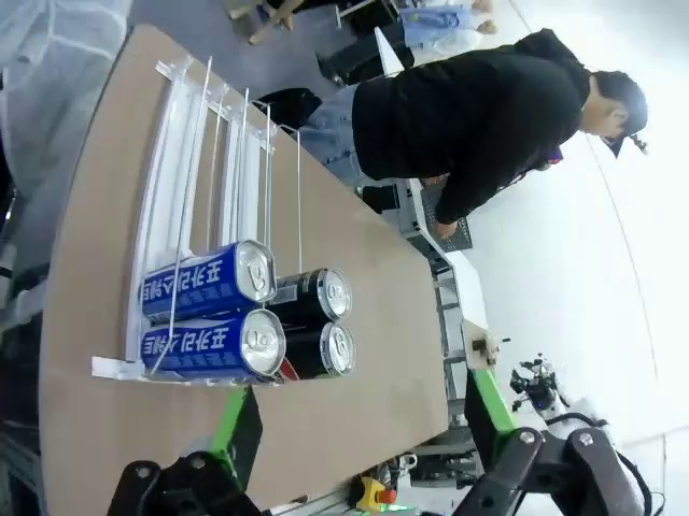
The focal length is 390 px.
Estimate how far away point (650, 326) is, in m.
3.281
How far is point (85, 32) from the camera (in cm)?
45.8
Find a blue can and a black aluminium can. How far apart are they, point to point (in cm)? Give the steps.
Blue can: pixel (228, 280), depth ≈ 27.4 cm
Black aluminium can: pixel (319, 352), depth ≈ 35.5 cm
Offset across the image ≈ 9.0 cm
Depth offset = 35.5 - 27.4 = 8.1 cm
Distance = sqrt(offset across the image^2 + depth offset^2) = sqrt(9.0^2 + 8.1^2) = 12.1 cm
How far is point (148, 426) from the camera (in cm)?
31.5
